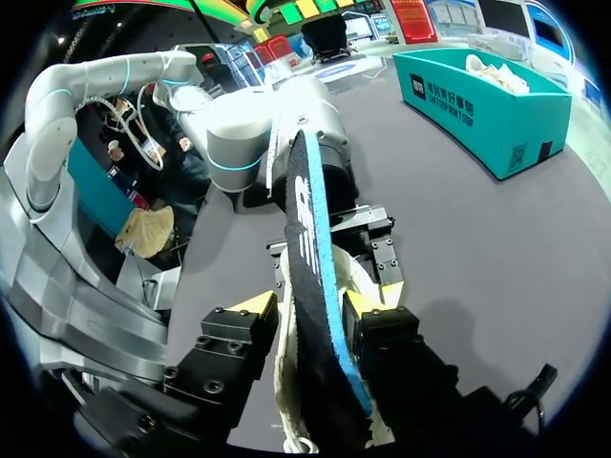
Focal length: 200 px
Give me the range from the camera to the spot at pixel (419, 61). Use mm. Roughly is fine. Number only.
260

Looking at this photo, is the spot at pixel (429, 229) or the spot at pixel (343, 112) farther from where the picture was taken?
spot at pixel (343, 112)

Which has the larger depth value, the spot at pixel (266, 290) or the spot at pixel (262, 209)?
spot at pixel (262, 209)

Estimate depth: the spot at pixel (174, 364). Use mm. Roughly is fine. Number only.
225

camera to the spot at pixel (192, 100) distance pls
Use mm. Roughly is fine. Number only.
333

